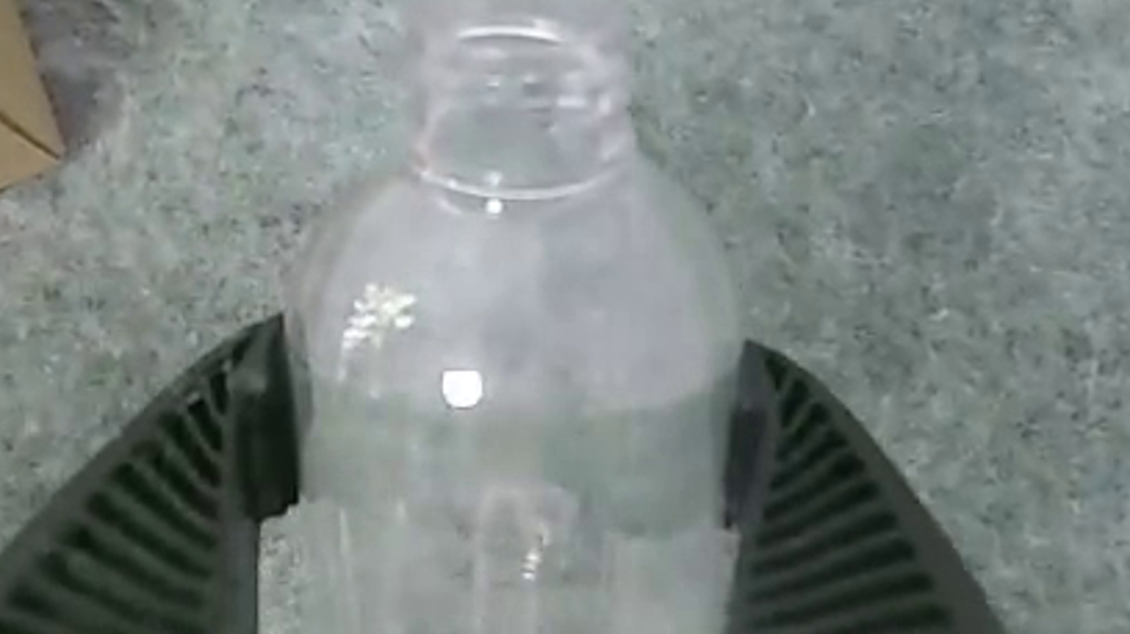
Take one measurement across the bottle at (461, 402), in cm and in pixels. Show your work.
Real span ≈ 4.6 cm
Opposite edges: (303, 402), (729, 402)
Span in pixels = 729 - 303 = 426 px
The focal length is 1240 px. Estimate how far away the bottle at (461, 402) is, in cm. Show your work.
Depth = focal length × real span / span in pixels = 1240 × 4.6 / 426 = 13.4 cm
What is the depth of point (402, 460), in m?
0.135
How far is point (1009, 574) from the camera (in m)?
0.223
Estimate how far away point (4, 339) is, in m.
0.238
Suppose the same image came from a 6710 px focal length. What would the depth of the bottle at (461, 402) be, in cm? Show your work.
Depth = focal length × real span / span in pixels = 6710 × 4.6 / 426 = 72.5 cm
